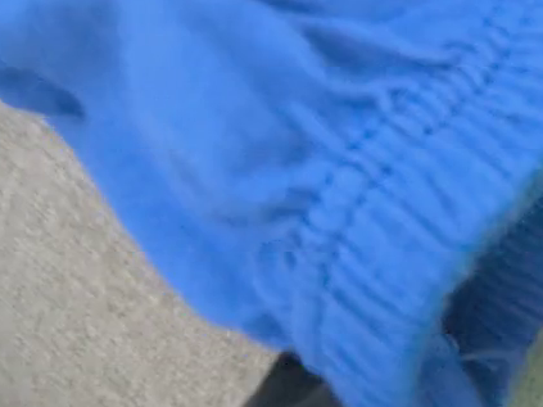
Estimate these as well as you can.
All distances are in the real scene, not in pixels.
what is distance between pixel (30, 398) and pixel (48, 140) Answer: 6.2 cm or so.
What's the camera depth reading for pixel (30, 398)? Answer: About 17.2 cm from the camera.
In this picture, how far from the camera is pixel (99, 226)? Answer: Depth: 15.4 cm.
